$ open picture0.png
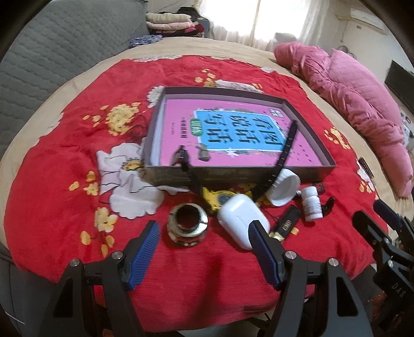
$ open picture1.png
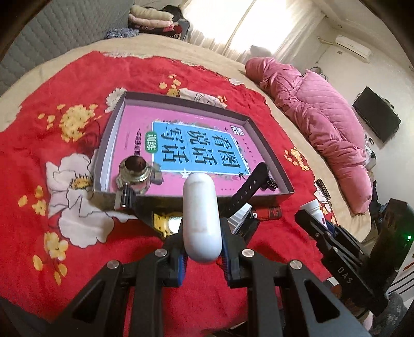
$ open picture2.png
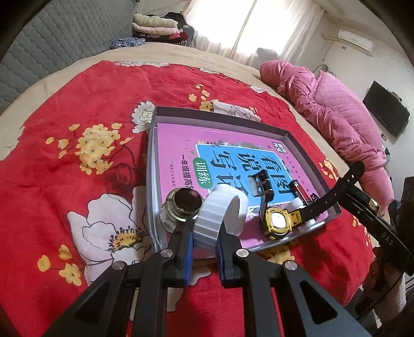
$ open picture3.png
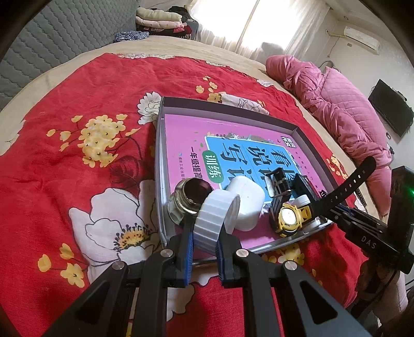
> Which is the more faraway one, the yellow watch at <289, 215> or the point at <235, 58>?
the point at <235, 58>
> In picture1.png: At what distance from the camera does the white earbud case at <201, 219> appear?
3.2 inches
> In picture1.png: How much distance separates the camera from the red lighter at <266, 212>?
9.7 inches
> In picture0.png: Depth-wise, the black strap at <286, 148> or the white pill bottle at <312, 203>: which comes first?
the black strap
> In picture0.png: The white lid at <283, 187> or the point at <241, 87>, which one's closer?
the white lid at <283, 187>
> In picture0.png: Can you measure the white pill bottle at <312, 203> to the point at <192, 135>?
8.2 inches
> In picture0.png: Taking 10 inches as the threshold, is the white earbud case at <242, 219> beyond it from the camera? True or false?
false
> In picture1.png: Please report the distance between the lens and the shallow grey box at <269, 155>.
12.5 inches
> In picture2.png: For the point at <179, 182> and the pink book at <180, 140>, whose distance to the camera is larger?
the pink book at <180, 140>
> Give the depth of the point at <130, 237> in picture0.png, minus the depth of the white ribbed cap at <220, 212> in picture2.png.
1.9 inches
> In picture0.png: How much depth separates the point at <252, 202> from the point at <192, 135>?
3.1 inches
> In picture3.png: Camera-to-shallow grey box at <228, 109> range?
10.1 inches
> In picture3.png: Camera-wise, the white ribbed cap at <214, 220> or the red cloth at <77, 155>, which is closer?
the white ribbed cap
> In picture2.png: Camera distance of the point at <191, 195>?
5.4 inches
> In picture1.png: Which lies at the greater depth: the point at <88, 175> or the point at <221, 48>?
the point at <221, 48>
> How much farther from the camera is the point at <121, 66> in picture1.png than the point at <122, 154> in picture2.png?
6.9 inches
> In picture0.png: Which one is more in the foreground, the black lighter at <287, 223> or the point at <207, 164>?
the black lighter at <287, 223>
